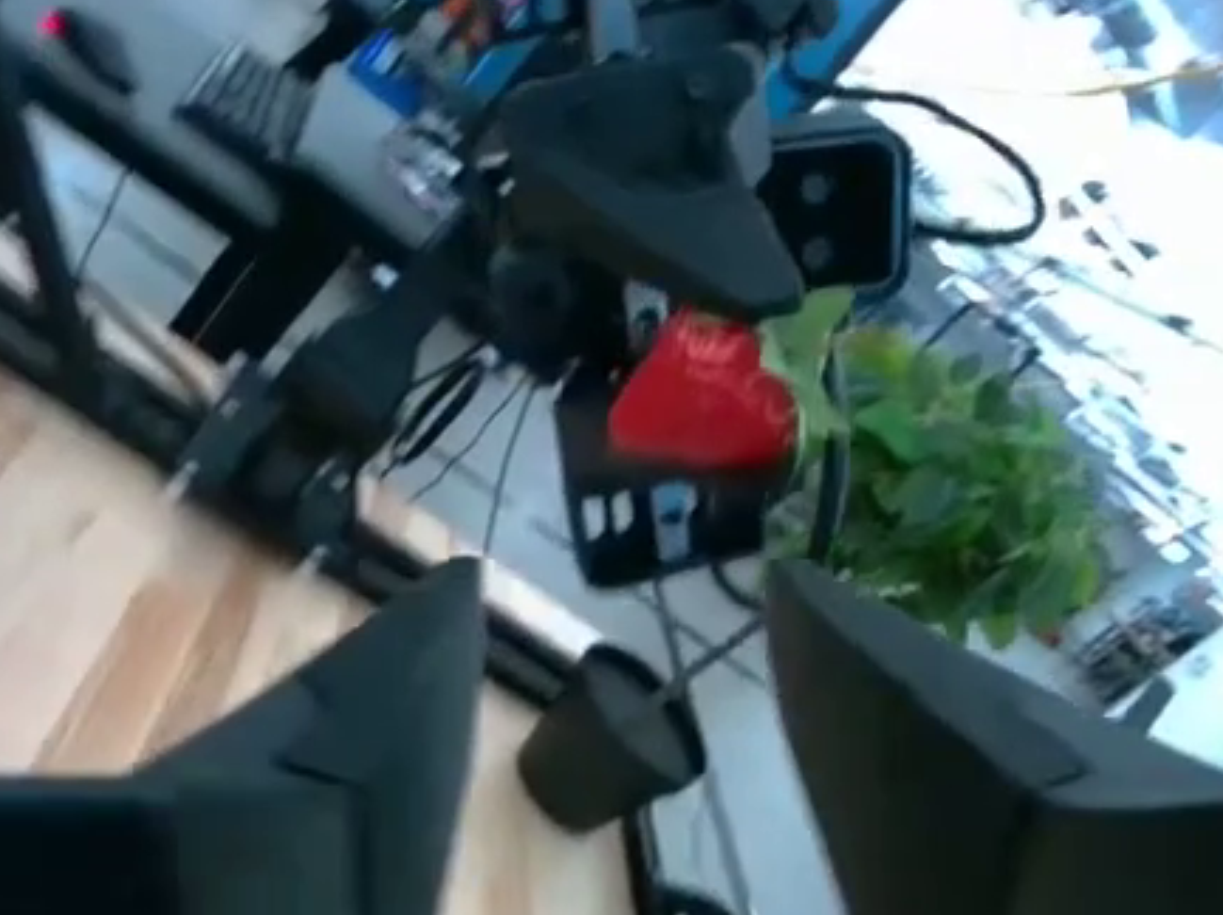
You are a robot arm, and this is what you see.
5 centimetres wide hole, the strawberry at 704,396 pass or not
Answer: Yes.
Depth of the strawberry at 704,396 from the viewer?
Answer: Approximately 16 centimetres.
